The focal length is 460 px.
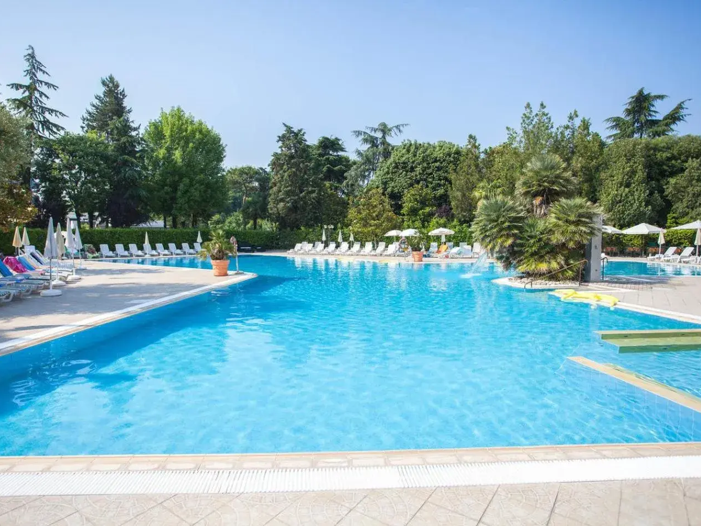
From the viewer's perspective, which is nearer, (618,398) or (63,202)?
(618,398)

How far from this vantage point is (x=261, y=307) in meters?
11.4

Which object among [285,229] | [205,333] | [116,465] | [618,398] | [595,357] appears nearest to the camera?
[116,465]

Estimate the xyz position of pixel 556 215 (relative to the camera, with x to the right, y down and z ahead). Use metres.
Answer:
(6.62, -1.53, 14.85)

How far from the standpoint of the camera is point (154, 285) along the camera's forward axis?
13.8 m

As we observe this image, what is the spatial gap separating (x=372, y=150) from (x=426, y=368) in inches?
1610

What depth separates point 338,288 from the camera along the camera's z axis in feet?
49.5

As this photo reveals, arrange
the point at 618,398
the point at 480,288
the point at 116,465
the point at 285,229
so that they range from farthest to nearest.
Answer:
1. the point at 285,229
2. the point at 480,288
3. the point at 618,398
4. the point at 116,465

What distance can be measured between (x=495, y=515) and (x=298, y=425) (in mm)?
2598

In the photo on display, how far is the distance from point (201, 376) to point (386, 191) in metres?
34.8

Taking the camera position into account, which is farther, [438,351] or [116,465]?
[438,351]

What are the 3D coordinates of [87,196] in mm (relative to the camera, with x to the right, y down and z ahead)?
(-18839, -4779, 32505)

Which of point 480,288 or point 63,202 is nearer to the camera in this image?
point 480,288

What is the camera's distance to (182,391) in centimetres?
563

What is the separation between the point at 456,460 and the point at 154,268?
20084 millimetres

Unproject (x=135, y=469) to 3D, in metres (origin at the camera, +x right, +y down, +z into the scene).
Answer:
(-1.47, 1.41, 3.11)

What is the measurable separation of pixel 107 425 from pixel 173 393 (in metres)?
0.98

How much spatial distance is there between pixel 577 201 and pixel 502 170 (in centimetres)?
1746

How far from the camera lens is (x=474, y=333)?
8.68m

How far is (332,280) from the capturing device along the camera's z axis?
1757cm

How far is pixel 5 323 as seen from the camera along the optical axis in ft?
26.4

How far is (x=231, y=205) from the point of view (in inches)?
2400

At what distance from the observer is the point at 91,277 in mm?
16271
